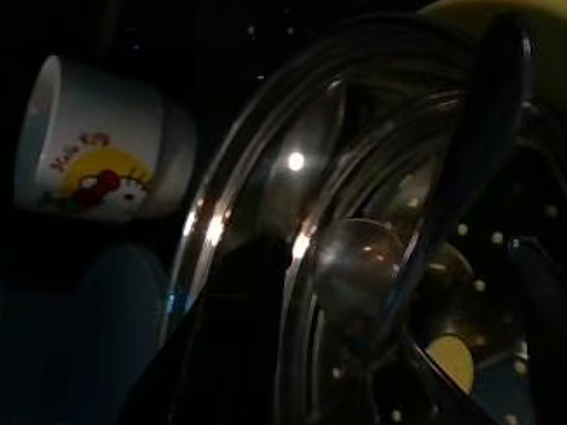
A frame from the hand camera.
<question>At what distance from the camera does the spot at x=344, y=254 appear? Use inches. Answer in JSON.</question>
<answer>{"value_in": 7.6}</answer>
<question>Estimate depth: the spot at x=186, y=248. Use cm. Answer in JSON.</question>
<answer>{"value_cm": 26.2}</answer>
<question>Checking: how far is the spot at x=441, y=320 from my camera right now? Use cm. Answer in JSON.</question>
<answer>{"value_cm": 17.2}</answer>
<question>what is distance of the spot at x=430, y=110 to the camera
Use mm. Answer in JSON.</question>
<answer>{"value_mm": 176}</answer>
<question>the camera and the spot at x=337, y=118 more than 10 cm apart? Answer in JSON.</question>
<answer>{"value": true}</answer>
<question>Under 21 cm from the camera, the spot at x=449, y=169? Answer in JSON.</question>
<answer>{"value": true}</answer>
